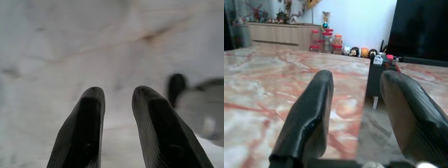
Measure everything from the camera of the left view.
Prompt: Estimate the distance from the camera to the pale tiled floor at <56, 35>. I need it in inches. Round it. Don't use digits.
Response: thirty-one inches

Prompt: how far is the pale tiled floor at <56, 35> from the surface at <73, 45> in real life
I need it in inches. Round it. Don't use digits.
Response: four inches

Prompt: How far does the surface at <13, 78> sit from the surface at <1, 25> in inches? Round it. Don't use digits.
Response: eleven inches

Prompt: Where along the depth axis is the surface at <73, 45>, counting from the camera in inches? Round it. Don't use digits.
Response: thirty-one inches

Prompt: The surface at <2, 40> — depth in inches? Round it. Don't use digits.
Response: thirty-three inches

